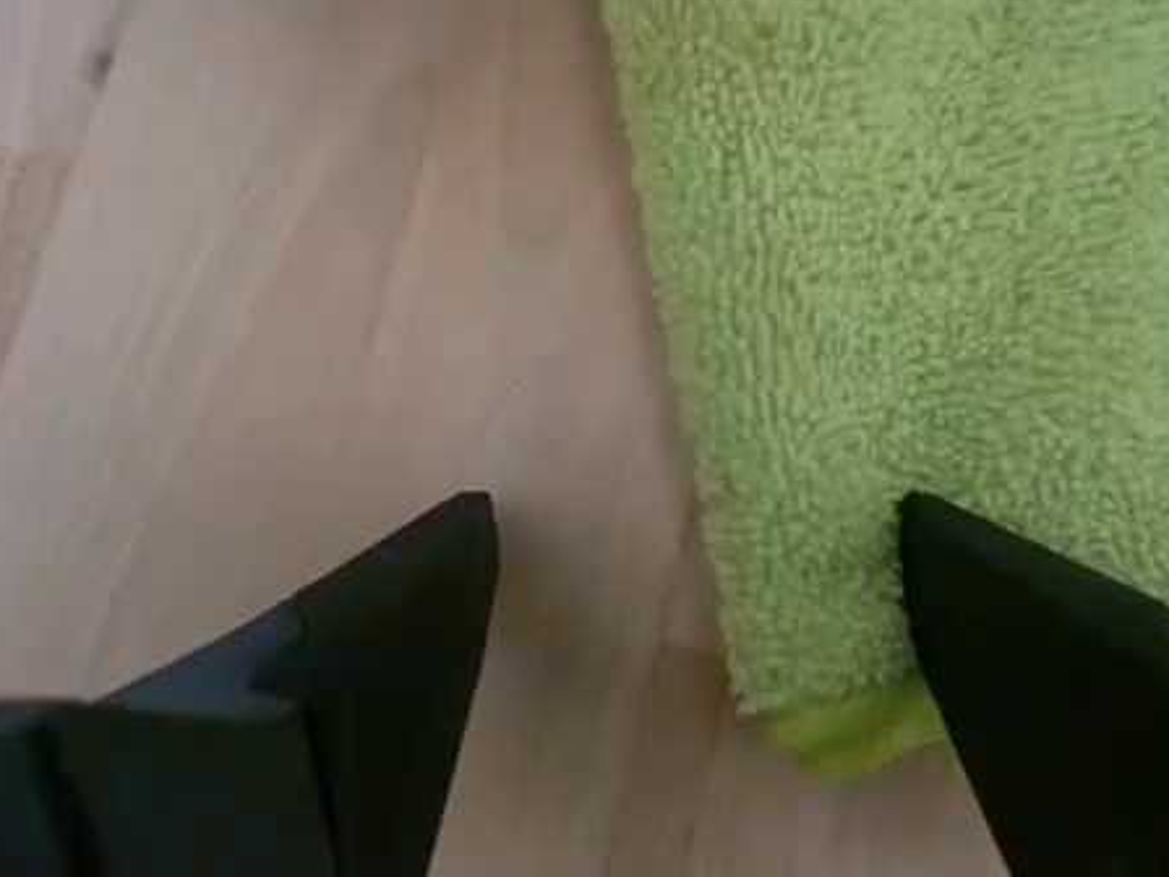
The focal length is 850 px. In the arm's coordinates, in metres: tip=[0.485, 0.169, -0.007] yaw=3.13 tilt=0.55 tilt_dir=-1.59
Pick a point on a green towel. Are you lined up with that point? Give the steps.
Green towel: at (1042, 163)
Where the gripper would land: (687, 555)
Error right in the image ≈ 0.051 m
Error up in the image ≈ 0.056 m
Image right, in the arm's axes = (cos(yaw), sin(yaw)) = (cos(3.13), sin(3.13)) = (-1.000, 0.012)
Image up, in the arm's axes = (-sin(yaw), cos(yaw)) = (-0.012, -1.000)
Move = error right * image right + error up * image up = 0.051 * (-1.000, 0.012) + 0.056 * (-0.012, -1.000) = (-0.052, -0.055) m
New position = tip + move = (0.485, 0.169) + (-0.052, -0.055) = (0.433, 0.114) m
Length of the move = sqrt((-0.052)^2 + (-0.055)^2) = 0.076 m
Lined up (within 0.02 m)? 0.076 >= 0.02, so no
